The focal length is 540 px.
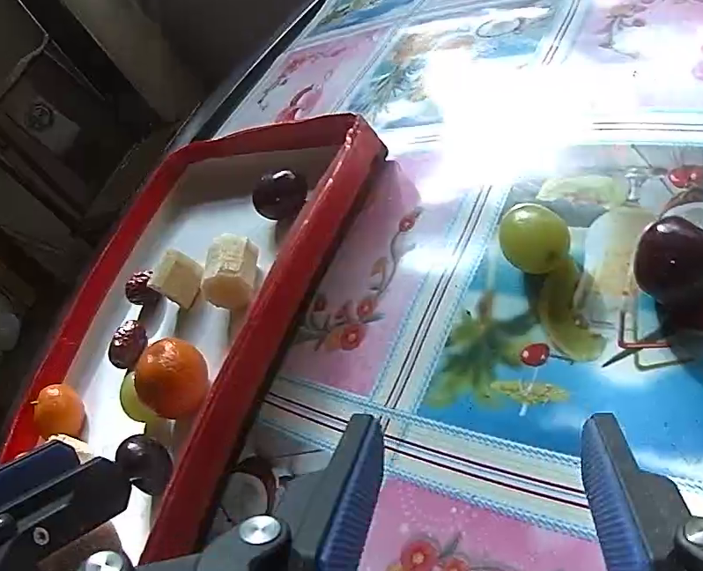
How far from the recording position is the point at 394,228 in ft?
0.80

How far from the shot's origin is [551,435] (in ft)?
0.49

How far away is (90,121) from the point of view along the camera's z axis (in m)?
1.60

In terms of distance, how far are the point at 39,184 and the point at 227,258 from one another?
1573mm

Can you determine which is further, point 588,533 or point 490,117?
point 490,117

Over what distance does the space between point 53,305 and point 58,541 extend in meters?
1.90

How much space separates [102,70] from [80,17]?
0.22 metres

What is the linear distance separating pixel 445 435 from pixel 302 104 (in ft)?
0.95

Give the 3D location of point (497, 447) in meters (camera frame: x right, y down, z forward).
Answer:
(0.044, 0.050, 0.158)

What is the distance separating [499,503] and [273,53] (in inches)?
18.69

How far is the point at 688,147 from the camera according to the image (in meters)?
0.17

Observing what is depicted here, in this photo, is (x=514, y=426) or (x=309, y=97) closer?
(x=514, y=426)

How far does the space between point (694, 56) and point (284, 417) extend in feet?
0.80

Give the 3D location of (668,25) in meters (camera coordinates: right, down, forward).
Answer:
(0.155, -0.138, 0.221)

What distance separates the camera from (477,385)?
17.4cm

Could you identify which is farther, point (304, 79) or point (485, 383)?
point (304, 79)

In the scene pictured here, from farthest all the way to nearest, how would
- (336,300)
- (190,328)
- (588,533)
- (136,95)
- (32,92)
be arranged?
(136,95) > (32,92) > (190,328) > (336,300) > (588,533)

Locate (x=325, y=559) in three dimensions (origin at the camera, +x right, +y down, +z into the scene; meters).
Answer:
(-0.006, 0.041, 0.075)

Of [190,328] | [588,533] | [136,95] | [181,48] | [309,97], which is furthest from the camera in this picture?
[181,48]

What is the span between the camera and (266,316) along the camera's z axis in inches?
8.55

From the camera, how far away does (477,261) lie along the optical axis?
204 millimetres

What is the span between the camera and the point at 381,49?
370 mm

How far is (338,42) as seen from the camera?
1.399 feet
